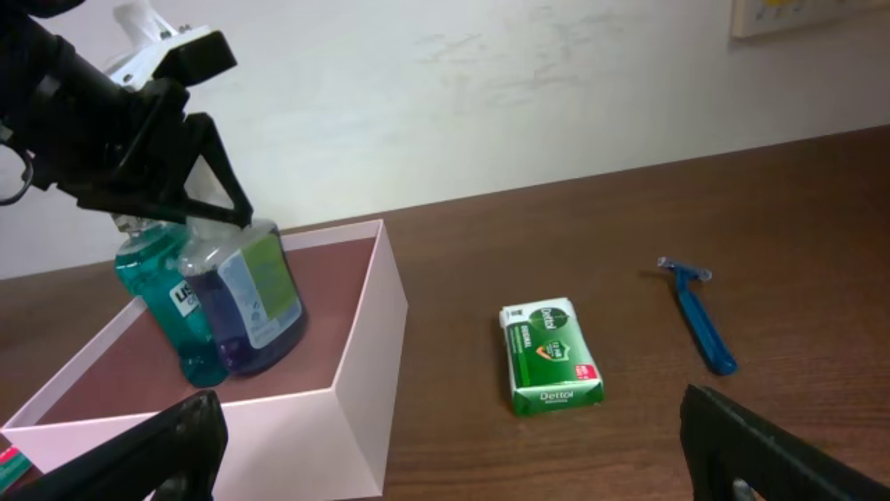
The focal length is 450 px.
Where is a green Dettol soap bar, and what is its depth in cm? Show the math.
Pixel: (554, 373)
Edges: (509, 362), (587, 349)
Apparent size = √((587 − 509)² + (362 − 349)²) = 79 px
Actual size ≈ 5.3 cm
Distance = focal length × actual size ÷ apparent size = 450 × 5.3 ÷ 79 = 30.2 cm
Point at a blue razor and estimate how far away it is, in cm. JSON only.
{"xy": [718, 356], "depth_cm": 29.6}
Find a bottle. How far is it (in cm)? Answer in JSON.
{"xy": [146, 256], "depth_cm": 32.4}
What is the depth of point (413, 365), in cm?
35.7
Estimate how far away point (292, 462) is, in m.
0.24
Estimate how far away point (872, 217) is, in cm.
41.3
